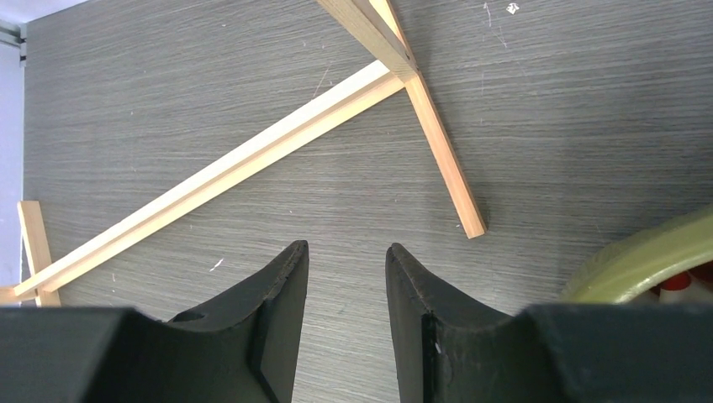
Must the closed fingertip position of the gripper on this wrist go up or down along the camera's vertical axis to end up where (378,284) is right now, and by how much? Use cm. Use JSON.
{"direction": "down", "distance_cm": 4.8}

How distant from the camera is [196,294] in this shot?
403mm

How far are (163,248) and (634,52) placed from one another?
47.2 centimetres

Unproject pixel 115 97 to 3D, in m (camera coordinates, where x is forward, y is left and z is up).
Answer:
(0.469, 0.308, 0.141)

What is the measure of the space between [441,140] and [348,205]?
10.0 cm

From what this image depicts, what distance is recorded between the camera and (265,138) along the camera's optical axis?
0.303 metres

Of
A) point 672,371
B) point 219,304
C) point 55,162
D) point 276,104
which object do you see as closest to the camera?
point 672,371

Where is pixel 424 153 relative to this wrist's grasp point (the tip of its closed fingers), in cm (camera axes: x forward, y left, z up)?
(14.1, -6.0, 6.0)

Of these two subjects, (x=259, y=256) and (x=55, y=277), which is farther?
(x=55, y=277)

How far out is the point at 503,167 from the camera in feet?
0.867

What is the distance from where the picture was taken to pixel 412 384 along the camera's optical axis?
0.086 meters

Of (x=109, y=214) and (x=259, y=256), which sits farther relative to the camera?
(x=109, y=214)

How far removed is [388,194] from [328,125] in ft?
0.261

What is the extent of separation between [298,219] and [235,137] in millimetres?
116

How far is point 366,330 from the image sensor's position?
312mm

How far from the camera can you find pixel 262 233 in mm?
361

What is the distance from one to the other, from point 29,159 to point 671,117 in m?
0.785

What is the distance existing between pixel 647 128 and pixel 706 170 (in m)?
0.039

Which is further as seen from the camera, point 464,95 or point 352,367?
point 352,367

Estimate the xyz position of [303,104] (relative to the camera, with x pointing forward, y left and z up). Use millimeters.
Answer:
(341, 45, 95)

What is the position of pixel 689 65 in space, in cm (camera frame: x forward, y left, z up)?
(21.8, -20.4, 8.5)

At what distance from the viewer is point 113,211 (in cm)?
47.0

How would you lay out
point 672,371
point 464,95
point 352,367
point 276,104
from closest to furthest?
point 672,371, point 464,95, point 352,367, point 276,104

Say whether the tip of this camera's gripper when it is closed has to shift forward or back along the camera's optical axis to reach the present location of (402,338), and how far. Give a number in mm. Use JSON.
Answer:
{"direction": "back", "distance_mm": 49}

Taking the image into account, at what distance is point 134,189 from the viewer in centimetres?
45.1

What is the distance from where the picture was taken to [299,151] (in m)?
0.342

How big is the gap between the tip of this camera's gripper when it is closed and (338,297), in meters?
0.186
